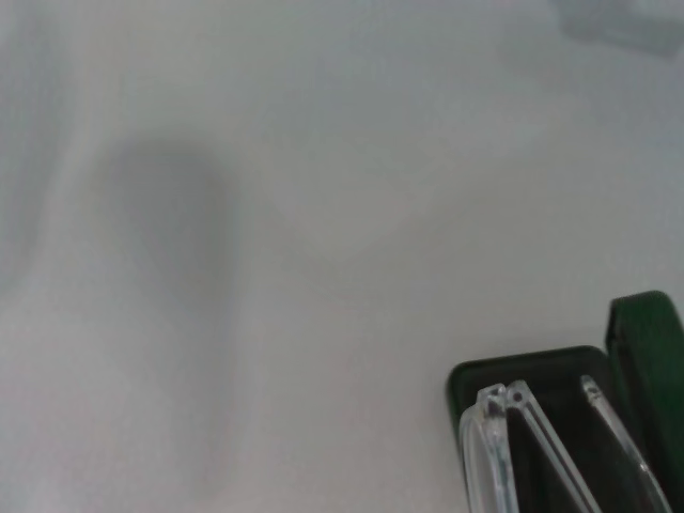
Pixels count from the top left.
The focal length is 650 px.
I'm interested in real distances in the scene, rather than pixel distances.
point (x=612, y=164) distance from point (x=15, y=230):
28 centimeters
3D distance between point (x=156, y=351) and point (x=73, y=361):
3 centimeters
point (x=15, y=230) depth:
30 centimeters
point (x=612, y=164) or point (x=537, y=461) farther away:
Point (x=612, y=164)
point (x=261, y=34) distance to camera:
34 centimeters
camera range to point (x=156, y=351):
28 centimeters
